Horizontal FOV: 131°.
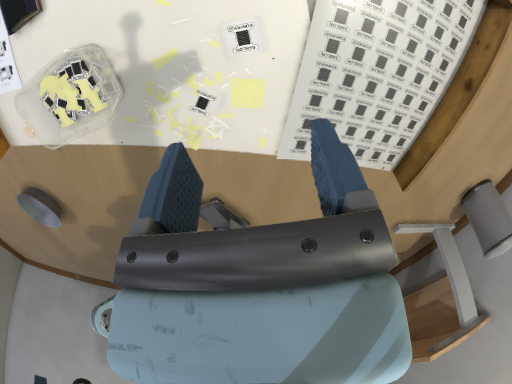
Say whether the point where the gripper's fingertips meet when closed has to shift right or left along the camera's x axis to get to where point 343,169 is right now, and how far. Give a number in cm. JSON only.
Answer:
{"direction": "right", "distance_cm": 3.8}

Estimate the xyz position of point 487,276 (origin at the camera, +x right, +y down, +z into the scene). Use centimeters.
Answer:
(143.5, 52.4, 78.1)

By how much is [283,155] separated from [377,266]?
47.1cm

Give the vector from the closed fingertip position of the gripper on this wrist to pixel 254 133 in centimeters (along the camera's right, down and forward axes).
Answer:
(0.0, -10.2, 33.4)

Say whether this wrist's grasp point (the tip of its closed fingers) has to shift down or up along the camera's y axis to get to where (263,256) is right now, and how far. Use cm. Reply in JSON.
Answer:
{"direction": "down", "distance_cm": 4.1}

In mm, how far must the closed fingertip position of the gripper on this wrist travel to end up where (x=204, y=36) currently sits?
296

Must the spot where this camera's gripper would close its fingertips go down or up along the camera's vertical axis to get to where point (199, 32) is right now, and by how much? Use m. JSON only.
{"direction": "up", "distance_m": 0.235}

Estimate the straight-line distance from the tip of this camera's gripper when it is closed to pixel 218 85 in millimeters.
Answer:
305

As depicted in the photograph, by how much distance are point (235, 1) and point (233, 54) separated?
0.094 meters

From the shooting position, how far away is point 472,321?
67.5cm

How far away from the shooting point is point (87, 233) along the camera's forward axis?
1.041 m

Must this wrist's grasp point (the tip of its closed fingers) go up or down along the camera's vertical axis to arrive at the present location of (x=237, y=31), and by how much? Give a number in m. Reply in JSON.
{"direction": "up", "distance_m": 0.234}

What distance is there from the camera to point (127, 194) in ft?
2.526

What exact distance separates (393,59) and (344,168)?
402 millimetres

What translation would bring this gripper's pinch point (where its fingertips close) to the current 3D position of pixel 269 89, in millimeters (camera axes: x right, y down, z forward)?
(28, -167, 254)

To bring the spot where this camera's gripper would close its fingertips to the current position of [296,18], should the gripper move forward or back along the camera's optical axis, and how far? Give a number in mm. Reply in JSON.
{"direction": "forward", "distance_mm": 147}

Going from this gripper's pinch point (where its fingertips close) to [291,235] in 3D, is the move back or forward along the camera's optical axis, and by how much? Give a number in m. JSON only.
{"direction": "back", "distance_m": 0.064}

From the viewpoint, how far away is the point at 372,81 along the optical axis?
35.9 cm

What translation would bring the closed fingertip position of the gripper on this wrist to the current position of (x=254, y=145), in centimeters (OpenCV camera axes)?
(0.0, -8.1, 36.1)

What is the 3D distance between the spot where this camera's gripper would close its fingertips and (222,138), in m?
0.361
